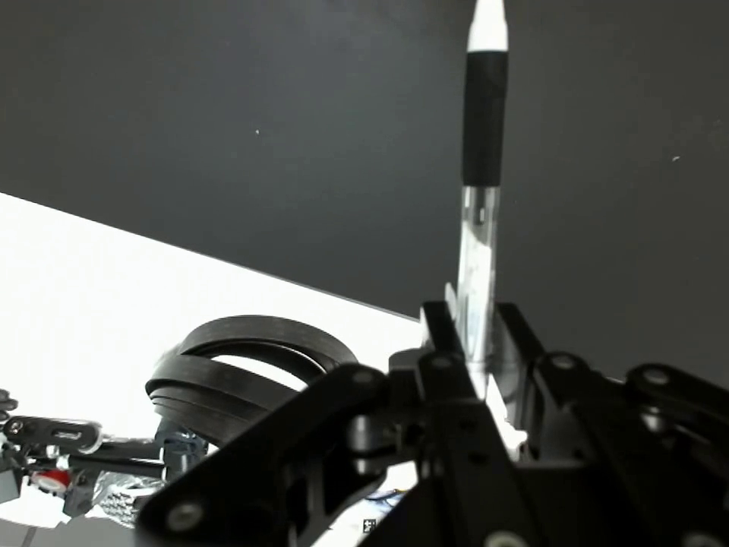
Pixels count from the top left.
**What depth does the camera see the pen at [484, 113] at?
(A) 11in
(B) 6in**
(B)

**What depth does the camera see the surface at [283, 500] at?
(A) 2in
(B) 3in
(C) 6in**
(B)

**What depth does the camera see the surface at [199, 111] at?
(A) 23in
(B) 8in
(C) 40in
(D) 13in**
(D)

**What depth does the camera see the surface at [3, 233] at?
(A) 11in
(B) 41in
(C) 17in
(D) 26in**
(C)

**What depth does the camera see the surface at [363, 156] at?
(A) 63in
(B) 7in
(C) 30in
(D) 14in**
(D)

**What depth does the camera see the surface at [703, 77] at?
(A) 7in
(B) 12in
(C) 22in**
(B)

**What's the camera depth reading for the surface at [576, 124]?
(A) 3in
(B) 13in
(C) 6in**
(B)

